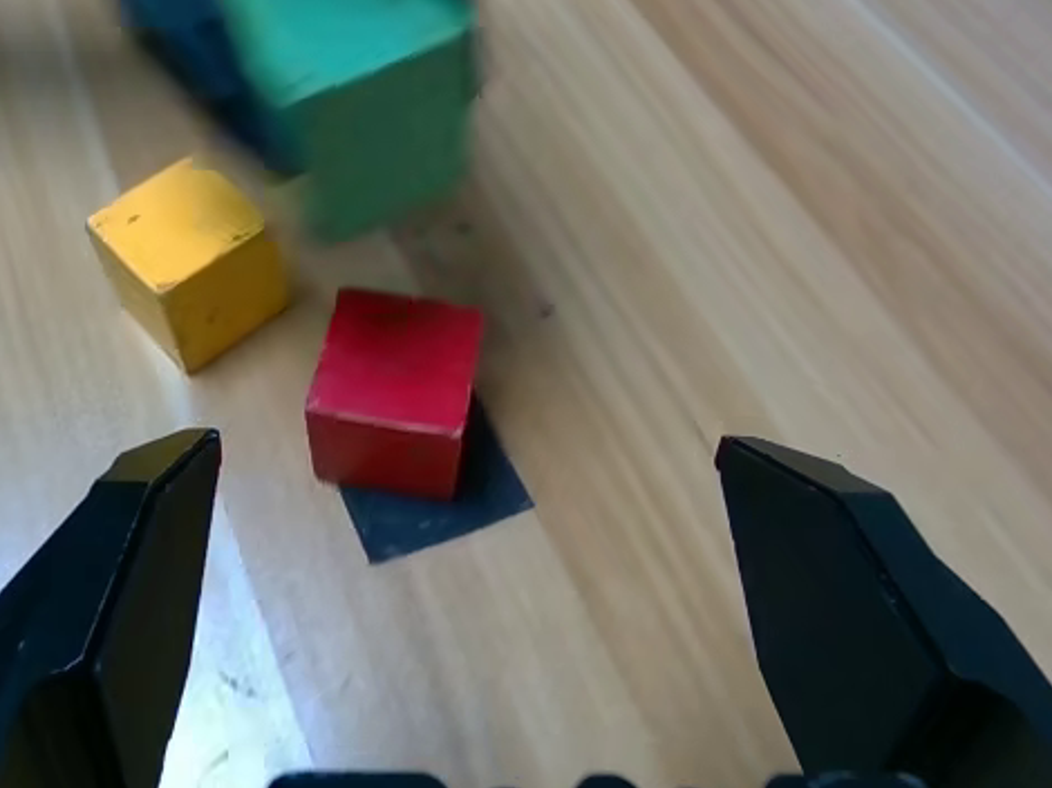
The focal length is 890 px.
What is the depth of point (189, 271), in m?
0.237
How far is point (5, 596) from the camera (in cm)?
8.5
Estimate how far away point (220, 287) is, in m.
0.249
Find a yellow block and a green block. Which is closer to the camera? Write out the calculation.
Yellow block: at (186, 251), depth ≈ 24.1 cm
Green block: at (354, 45), depth ≈ 17.6 cm
Depths: 17.6 < 24.1
Closer: green block
